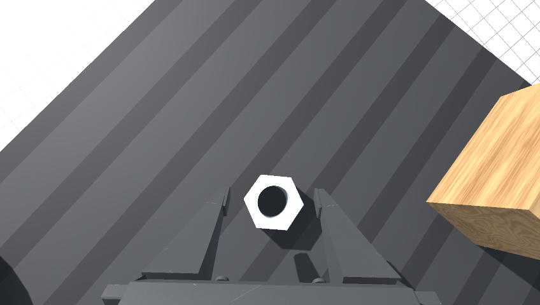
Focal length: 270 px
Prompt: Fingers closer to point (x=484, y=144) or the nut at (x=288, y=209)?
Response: The nut at (x=288, y=209).

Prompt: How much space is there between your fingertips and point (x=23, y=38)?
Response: Approx. 23.6 cm.

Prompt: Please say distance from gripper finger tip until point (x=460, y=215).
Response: Approx. 15.2 cm.

